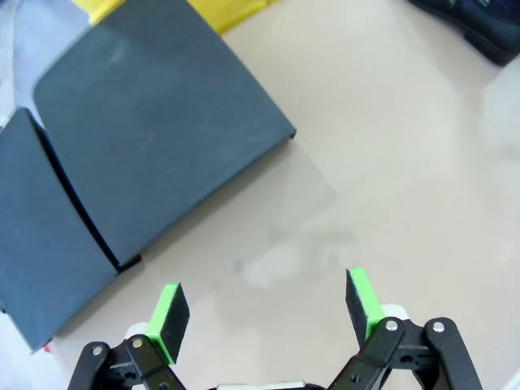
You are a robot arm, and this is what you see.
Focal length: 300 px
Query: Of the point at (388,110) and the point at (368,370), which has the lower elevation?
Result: the point at (388,110)
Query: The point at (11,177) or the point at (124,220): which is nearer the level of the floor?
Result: the point at (124,220)
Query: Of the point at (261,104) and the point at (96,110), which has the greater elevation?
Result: the point at (96,110)
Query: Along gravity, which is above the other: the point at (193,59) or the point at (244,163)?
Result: the point at (193,59)
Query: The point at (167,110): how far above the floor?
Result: 83 millimetres
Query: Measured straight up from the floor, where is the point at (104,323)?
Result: 0 millimetres
